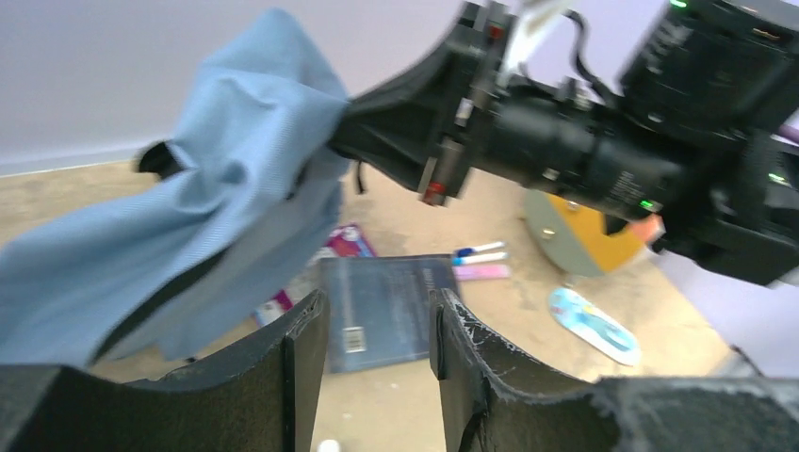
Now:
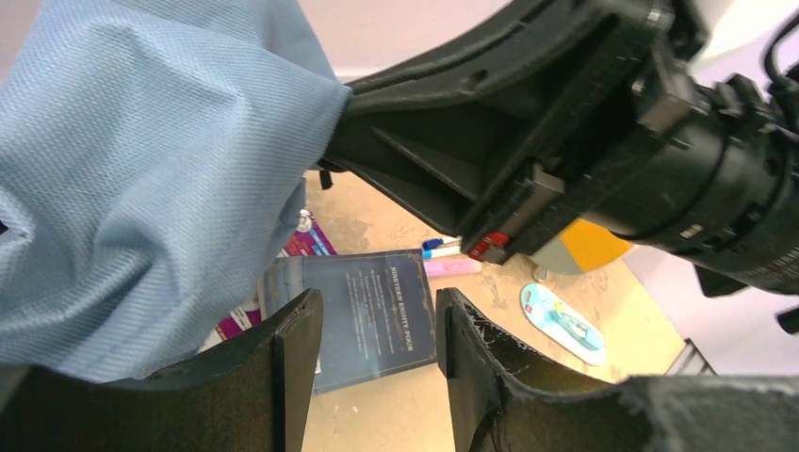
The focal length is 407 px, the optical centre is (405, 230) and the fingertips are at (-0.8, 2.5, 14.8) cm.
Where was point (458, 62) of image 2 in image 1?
[405, 84]
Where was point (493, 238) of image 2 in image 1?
[433, 187]
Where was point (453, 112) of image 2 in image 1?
[403, 111]
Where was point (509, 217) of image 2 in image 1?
[438, 171]
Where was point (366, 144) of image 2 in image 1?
[360, 135]
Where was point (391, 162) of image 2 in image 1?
[376, 146]
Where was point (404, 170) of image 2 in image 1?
[384, 151]
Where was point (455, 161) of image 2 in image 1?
[409, 141]
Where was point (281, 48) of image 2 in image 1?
[312, 83]
